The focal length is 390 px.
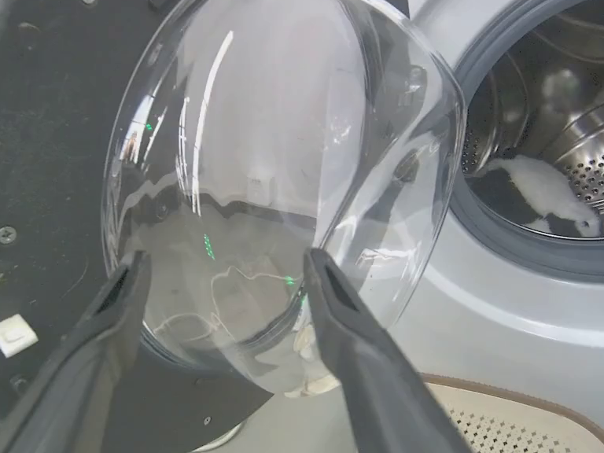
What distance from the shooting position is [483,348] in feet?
1.889

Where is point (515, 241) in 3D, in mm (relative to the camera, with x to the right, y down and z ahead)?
(264, 20, 529)

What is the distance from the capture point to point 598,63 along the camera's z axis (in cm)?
70.9

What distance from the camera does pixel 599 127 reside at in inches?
29.37

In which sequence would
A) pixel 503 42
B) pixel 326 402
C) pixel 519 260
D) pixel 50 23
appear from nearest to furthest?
pixel 50 23 → pixel 503 42 → pixel 519 260 → pixel 326 402

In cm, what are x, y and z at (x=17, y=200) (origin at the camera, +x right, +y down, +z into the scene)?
(-12.3, -1.1, 14.8)

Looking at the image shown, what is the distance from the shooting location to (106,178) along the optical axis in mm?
173

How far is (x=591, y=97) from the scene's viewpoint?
738 millimetres

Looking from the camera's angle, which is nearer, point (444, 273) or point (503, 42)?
point (503, 42)

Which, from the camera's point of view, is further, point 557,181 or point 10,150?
point 557,181

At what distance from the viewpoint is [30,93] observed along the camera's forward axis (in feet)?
0.456

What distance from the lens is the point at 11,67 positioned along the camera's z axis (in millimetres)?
131

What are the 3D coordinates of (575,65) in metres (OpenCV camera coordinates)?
(0.461, -0.274, 0.726)

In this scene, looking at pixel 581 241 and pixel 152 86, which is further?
pixel 581 241

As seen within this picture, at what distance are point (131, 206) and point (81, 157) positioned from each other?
0.106 ft

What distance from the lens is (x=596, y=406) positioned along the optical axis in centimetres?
54.8

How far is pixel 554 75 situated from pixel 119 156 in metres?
0.814

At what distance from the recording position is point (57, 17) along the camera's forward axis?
0.139 m

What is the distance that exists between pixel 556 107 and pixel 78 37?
0.833 m

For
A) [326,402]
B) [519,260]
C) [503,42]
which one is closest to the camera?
[503,42]

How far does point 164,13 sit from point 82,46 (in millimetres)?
43

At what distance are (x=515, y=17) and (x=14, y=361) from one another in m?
0.514

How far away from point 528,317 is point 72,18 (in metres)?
0.597
